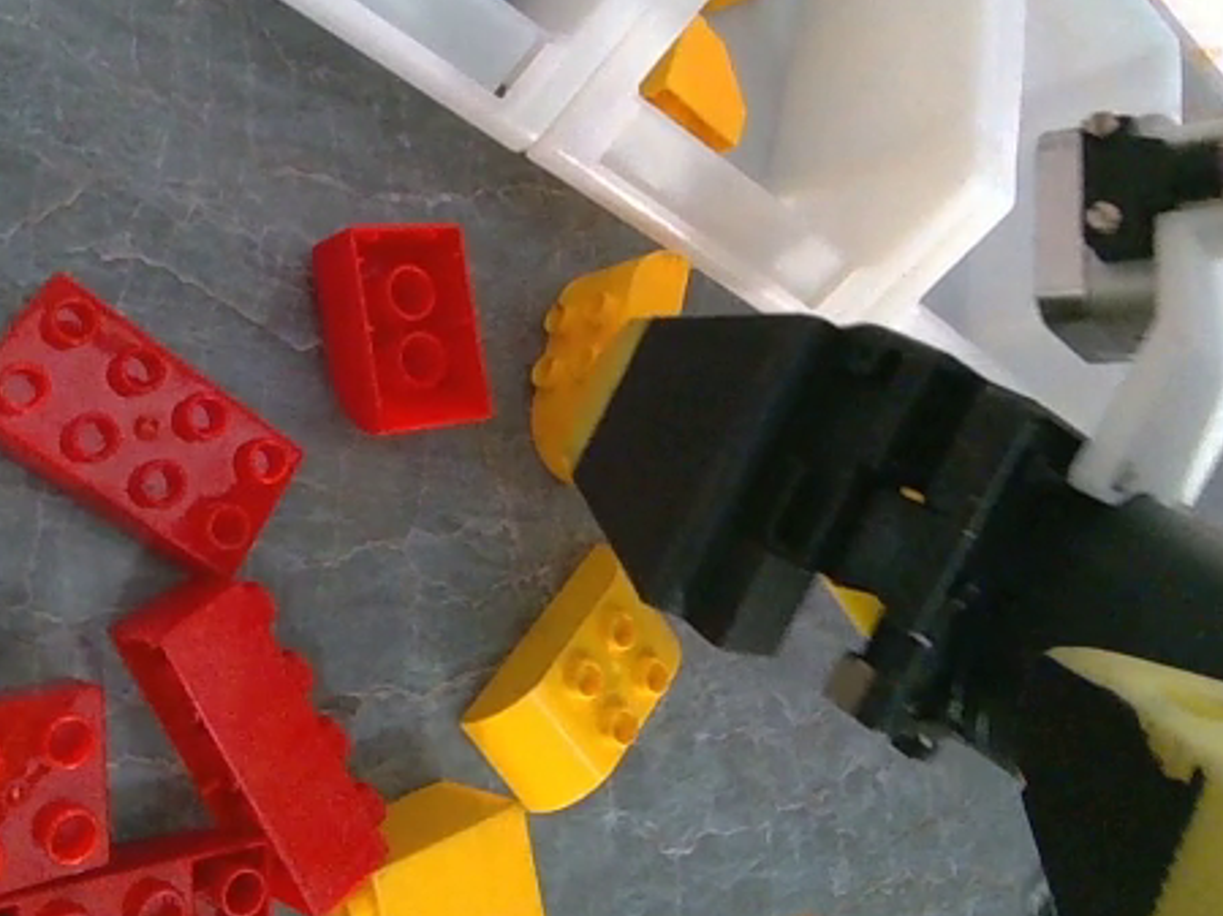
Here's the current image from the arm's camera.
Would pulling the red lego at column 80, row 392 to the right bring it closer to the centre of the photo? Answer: yes
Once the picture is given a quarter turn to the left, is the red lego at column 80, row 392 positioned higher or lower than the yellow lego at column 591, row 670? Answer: lower
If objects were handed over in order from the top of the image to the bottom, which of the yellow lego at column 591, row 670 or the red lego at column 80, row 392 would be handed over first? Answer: the red lego
